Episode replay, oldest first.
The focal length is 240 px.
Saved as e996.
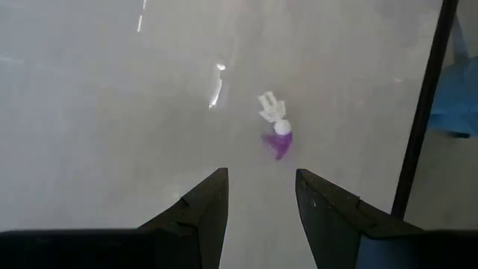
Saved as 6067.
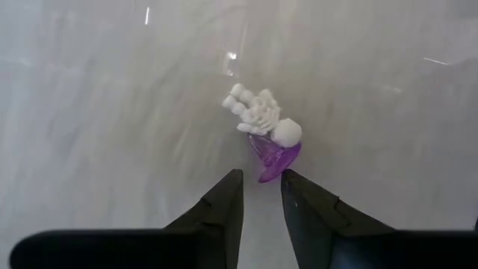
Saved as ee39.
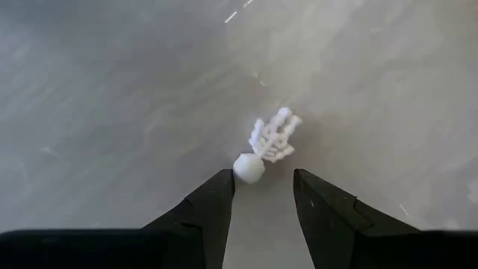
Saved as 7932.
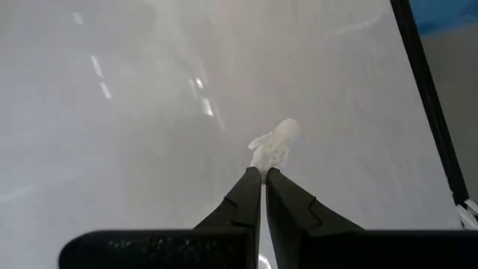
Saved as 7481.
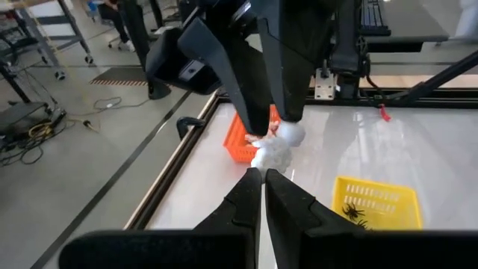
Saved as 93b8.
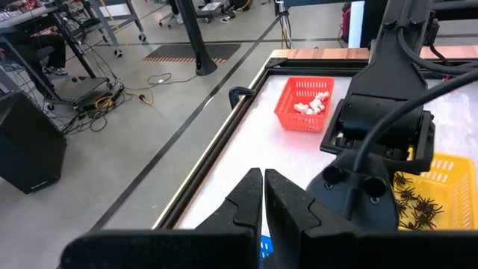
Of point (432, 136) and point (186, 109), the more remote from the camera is point (186, 109).
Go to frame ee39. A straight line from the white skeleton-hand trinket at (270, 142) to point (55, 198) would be 9.2 cm long.
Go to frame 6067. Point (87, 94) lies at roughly 9.6 cm from the camera.
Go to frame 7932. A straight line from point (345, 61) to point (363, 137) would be 6.0 cm long.
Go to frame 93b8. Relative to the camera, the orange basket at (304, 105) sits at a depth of 64.2 cm.
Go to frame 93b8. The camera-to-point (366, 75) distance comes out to 23.3 cm.
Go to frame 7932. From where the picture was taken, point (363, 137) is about 18.7 cm away.
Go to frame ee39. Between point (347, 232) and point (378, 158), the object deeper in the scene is point (378, 158).
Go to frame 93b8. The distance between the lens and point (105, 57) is 408.0 cm.
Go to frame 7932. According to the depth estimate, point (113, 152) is 15.0 cm from the camera.
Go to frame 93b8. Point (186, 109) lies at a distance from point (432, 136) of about 232.9 cm.
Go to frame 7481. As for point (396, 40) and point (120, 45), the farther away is point (120, 45).
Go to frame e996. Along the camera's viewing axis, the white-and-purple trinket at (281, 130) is 19.0 cm out.
